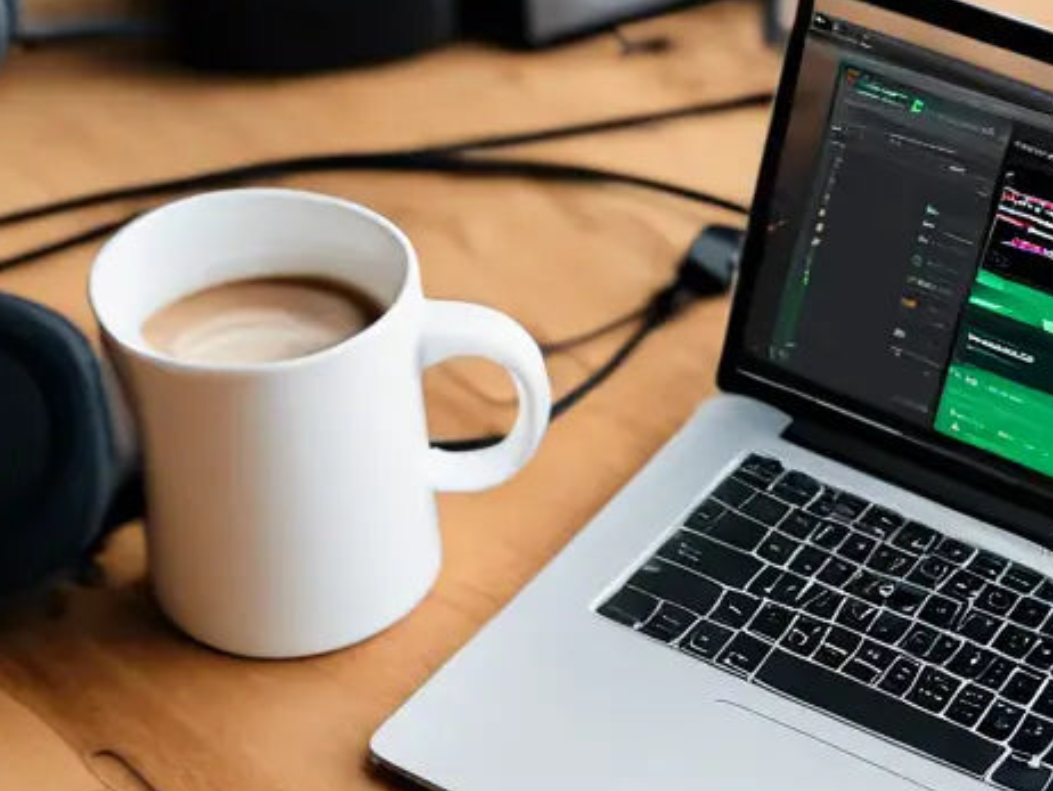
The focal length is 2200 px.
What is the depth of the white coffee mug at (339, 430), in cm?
84.3
